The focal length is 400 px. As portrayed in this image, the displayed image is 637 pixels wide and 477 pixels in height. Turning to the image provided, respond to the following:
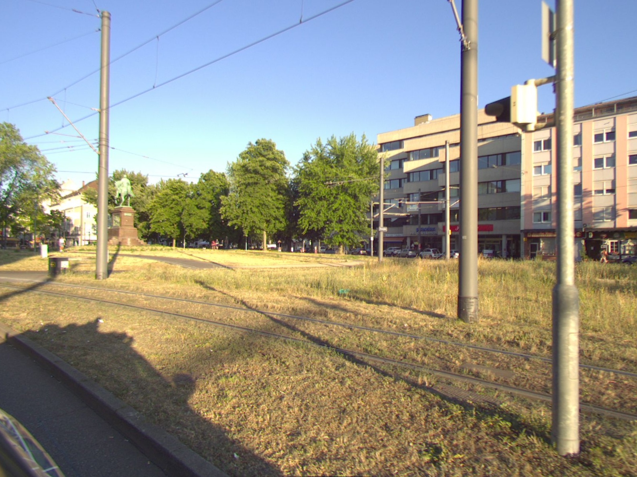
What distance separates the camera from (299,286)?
47.2 feet

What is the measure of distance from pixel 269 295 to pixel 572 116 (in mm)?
10212

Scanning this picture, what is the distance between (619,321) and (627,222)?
4478 centimetres

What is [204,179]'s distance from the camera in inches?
3009

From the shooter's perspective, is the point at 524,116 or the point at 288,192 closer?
the point at 524,116

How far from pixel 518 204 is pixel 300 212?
31910mm

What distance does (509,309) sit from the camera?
949 cm

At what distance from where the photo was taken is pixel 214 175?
253 ft

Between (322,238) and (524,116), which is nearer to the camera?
(524,116)

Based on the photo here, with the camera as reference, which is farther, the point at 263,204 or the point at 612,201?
the point at 263,204

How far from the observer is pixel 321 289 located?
510 inches

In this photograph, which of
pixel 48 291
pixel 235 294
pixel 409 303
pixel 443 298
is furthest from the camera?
pixel 48 291

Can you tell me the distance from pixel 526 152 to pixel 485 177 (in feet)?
31.2

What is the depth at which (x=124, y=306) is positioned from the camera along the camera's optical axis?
32.7 feet

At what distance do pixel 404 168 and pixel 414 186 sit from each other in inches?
164

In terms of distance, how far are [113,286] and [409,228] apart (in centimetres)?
6345

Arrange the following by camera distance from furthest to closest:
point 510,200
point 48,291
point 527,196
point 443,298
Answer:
point 510,200 > point 527,196 > point 48,291 > point 443,298

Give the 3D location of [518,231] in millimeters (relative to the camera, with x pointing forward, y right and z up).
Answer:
(55684, 28604, 997)

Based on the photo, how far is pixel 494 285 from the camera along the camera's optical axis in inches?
574

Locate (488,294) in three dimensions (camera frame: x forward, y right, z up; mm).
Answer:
(12650, 5497, -1770)

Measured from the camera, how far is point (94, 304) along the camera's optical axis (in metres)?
10.4

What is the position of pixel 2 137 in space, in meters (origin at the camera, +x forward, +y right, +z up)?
(71.17, -54.88, 17.08)

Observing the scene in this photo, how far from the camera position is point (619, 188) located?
42869mm
